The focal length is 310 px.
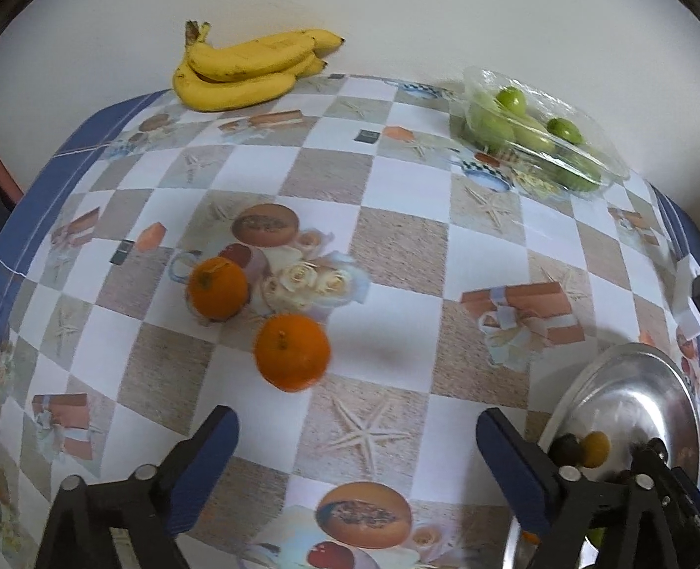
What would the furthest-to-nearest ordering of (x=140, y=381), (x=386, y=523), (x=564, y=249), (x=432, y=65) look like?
(x=432, y=65), (x=564, y=249), (x=140, y=381), (x=386, y=523)

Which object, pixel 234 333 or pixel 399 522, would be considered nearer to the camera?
pixel 399 522

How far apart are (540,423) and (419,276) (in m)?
0.126

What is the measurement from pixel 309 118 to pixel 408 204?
158 millimetres

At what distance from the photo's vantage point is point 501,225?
0.218 m

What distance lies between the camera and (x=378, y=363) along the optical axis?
0.556 ft

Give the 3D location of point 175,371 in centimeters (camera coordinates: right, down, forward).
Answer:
(-11.2, 5.2, 16.5)

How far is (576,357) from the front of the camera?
6.61 inches

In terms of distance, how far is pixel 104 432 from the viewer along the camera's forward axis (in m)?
0.141

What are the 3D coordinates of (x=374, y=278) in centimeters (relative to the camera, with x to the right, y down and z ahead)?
(1.6, -0.4, 19.5)

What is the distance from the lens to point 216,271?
161 millimetres

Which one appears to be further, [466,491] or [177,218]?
[177,218]

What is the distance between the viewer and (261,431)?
0.493 ft

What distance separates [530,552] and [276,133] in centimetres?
40.1

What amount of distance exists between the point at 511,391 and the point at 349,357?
103 millimetres

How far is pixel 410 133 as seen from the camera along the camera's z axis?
272 mm

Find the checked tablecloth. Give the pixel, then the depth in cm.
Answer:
(398, 240), 20.8 cm

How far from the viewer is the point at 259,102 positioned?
31.5cm

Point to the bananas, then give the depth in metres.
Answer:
(250, 72), 0.276 metres
